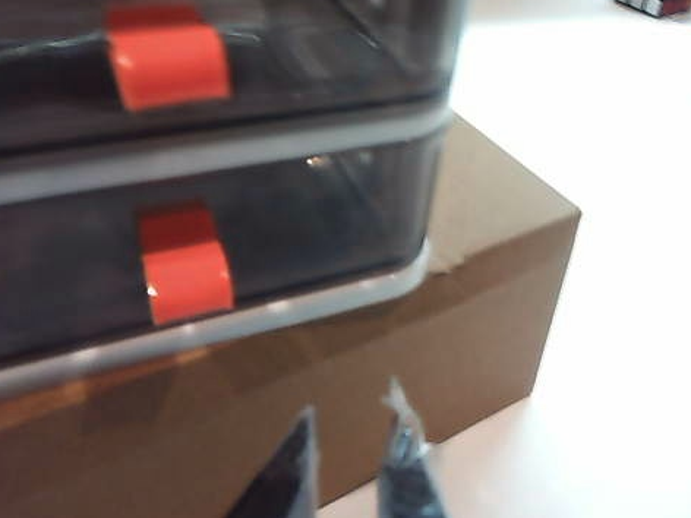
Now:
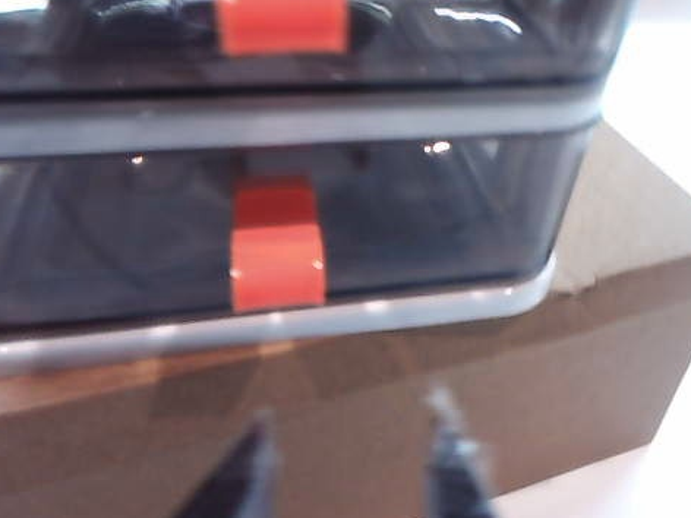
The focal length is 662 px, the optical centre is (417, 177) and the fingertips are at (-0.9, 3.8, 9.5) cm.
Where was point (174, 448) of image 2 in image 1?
[107, 459]
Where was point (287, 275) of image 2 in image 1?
[199, 289]
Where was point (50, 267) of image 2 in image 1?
out of view
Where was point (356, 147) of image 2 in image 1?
[246, 169]
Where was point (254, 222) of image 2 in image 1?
[161, 246]
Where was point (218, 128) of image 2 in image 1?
[123, 169]
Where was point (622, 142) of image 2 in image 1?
[476, 137]
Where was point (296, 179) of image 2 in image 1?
[193, 203]
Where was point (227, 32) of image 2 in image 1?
[126, 91]
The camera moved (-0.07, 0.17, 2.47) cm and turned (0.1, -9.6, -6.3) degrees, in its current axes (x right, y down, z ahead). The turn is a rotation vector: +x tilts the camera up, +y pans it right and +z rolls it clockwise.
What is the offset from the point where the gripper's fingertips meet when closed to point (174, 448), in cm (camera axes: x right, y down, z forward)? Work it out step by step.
Match in image 1: (107, 459)
Lens distortion: small
Without the rotation = (107, 459) rotated by (-0.1, 9.6, 6.3) degrees = (207, 415)
Disparity in x = 207 - 174 = 33 px
Pixels from centre = 207 - 417 = -210 px
Depth = (focal length · move right - pixels from centre · move ahead) / disparity = (662 · (-0.07) - (-210) · 2.47) / 33 = (-46.34 - (-518.7)) / 33 = 472.36 / 33 = 14.3 cm
Right of the camera = (x - centre x) · depth / focal length = (174 - 417) · 14.3 / 662 = -5.2 cm
Down from the camera = (y - centre y) · depth / focal length = (448 - 177) · 14.3 / 662 = 5.9 cm
From the fingertips = (right, down, depth) - fingertips = (-5.2, 5.9, 14.3) - (-0.9, 3.8, 9.5) = (-4.3, 2.1, 4.8) cm
Would closing now pinch that exact spot? no
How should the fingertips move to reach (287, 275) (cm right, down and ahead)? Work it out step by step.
Match in image 1: (199, 289)
Lens distortion: small
Without the rotation = (199, 289) rotated by (-0.1, 9.6, 6.3) degrees = (306, 268)
Disparity in x = 306 - 287 = 19 px
Pixels from centre = 306 - 417 = -111 px
Depth = (focal length · move right - pixels from centre · move ahead) / disparity = (662 · (-0.07) - (-111) · 2.47) / 19 = (-46.34 - (-274.17)) / 19 = 227.83 / 19 = 12.0 cm
Right of the camera = (x - centre x) · depth / focal length = (287 - 417) · 12.0 / 662 = -2.4 cm
Down from the camera = (y - centre y) · depth / focal length = (275 - 177) · 12.0 / 662 = 1.8 cm
From the fingertips = (right, down, depth) - fingertips = (-2.4, 1.8, 12.0) - (-0.9, 3.8, 9.5) = (-1.5, -2.0, 2.5) cm
Would closing now pinch that exact spot? no
